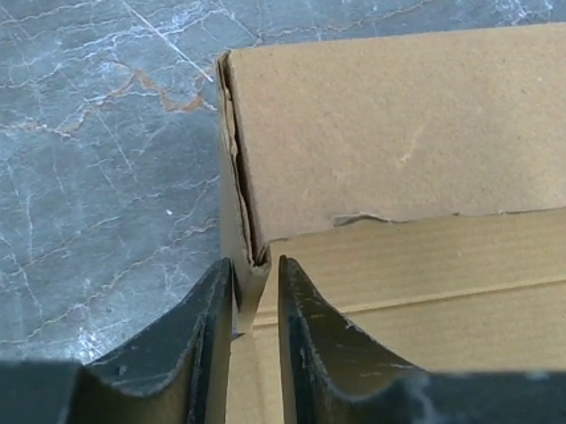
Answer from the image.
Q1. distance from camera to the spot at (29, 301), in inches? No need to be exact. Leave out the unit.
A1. 7

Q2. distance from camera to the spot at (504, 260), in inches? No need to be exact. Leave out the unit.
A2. 8

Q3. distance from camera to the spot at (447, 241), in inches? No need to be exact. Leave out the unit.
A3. 8

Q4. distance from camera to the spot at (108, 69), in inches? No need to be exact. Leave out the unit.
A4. 8

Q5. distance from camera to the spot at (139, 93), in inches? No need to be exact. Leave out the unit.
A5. 8

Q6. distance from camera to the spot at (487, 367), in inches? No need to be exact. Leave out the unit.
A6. 8

